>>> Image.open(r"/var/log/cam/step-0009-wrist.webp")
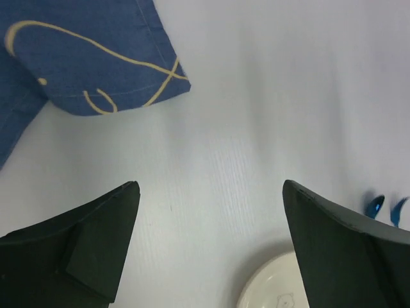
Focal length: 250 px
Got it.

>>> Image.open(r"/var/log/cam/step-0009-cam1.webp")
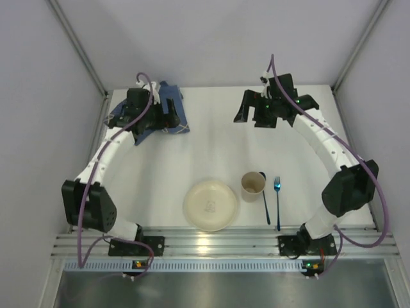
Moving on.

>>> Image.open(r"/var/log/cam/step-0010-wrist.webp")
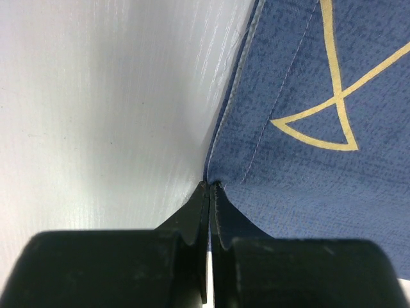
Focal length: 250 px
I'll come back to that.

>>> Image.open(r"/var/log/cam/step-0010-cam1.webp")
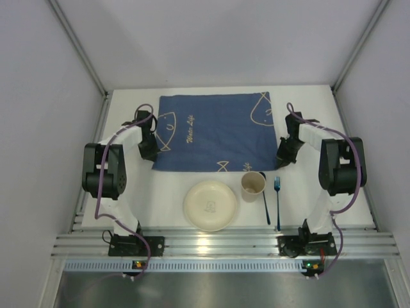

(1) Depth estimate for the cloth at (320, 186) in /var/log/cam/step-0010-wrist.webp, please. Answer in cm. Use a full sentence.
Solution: The distance between the lens and the cloth at (320, 186) in /var/log/cam/step-0010-wrist.webp is 14.3 centimetres.
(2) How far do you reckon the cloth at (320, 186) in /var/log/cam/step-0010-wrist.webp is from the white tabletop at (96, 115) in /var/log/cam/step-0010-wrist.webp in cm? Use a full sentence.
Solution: The estimated distance from the white tabletop at (96, 115) in /var/log/cam/step-0010-wrist.webp to the cloth at (320, 186) in /var/log/cam/step-0010-wrist.webp is 12.7 centimetres.
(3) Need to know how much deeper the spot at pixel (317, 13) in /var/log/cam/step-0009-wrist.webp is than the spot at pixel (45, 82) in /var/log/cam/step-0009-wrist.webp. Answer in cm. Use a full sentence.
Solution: The range offset of the spot at pixel (317, 13) in /var/log/cam/step-0009-wrist.webp beyond the spot at pixel (45, 82) in /var/log/cam/step-0009-wrist.webp is 15.3 centimetres.
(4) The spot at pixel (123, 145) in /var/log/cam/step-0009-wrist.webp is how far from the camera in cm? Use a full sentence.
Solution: The spot at pixel (123, 145) in /var/log/cam/step-0009-wrist.webp lies at roughly 31.0 centimetres from the camera.
